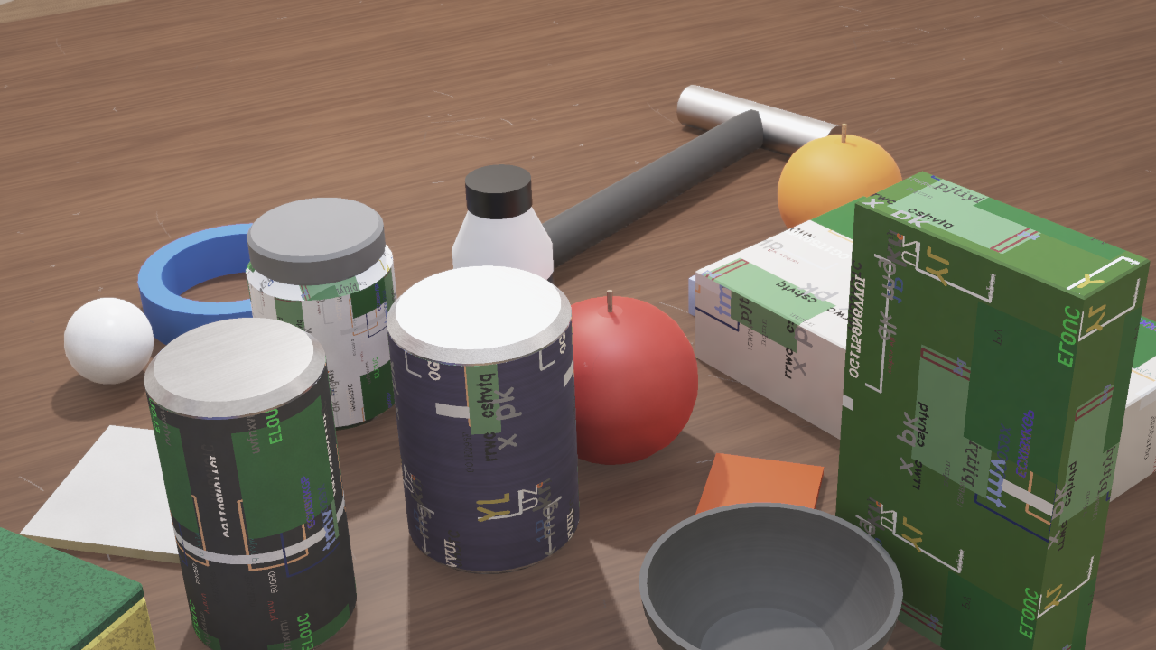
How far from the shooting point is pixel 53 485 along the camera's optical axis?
740mm

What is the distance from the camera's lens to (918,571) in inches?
24.51

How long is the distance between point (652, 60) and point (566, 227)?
0.306 meters

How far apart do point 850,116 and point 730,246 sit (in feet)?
0.647

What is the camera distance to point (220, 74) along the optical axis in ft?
3.816

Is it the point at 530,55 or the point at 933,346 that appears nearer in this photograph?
the point at 933,346

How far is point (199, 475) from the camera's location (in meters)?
0.586

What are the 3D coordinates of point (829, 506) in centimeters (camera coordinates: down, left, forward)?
(7.9, -11.0, 70.8)

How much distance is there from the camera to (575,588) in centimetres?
66.7

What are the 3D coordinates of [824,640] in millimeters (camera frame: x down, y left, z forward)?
(122, -95, 629)

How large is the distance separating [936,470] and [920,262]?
0.082 m

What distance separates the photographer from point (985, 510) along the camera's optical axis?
1.912ft

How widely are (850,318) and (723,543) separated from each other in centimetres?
10.9

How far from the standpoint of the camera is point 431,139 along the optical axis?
1.055 meters

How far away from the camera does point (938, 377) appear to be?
1.893 feet

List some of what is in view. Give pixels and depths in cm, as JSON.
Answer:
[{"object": "can", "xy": [254, 484], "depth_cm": 58.6}]

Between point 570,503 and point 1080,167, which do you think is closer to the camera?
point 570,503
